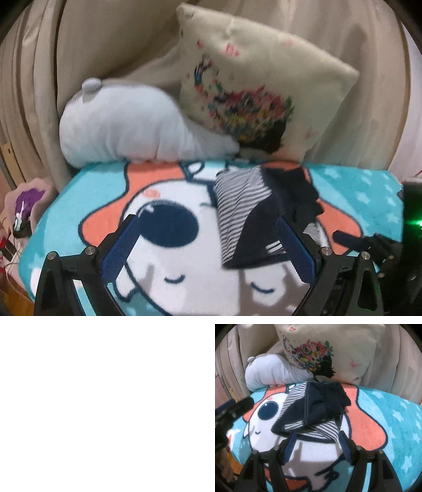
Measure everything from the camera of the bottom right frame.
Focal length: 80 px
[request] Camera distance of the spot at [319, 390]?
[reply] 17.1 cm
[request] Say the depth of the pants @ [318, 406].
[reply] 15.2 cm
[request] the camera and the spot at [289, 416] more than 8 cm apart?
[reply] yep
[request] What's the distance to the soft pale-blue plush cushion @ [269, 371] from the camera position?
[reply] 25.0 cm
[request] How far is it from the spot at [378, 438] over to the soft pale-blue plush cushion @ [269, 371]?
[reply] 41.3 cm
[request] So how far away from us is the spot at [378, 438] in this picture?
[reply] 13.2 cm
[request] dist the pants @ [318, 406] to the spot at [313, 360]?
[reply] 15.7 cm
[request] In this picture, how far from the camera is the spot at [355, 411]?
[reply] 19.1 cm
